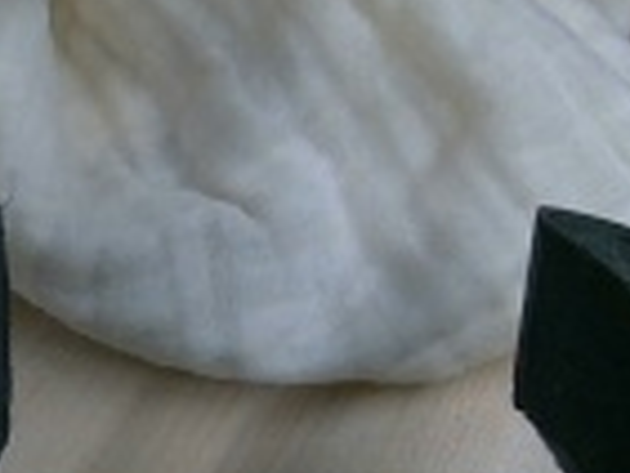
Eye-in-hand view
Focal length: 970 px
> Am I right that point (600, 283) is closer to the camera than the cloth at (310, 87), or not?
yes
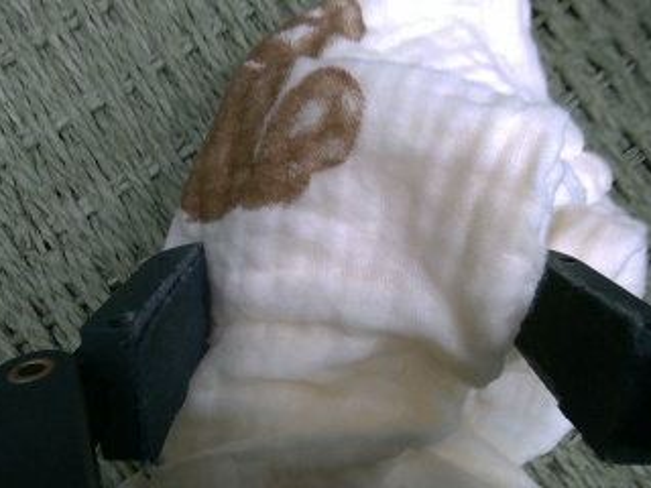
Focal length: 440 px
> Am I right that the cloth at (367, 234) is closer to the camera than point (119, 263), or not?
yes
